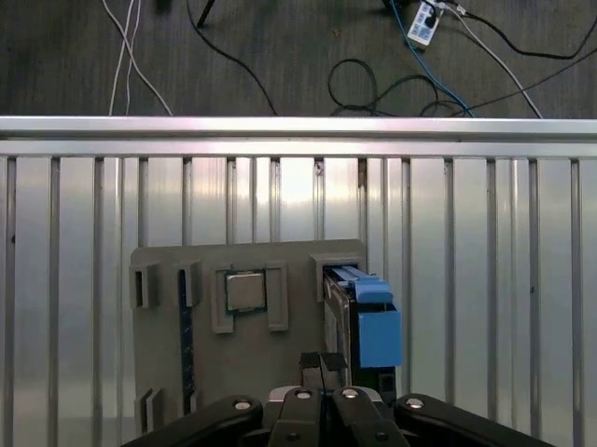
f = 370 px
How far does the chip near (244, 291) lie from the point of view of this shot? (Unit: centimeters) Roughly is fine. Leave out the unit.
32
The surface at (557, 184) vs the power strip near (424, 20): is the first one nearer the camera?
yes
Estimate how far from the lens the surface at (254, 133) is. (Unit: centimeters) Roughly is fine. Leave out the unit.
34
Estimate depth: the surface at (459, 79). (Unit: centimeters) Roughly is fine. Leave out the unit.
121
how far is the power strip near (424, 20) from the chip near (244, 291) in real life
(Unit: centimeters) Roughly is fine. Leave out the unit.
121
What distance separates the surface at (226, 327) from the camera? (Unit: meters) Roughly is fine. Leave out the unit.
0.32
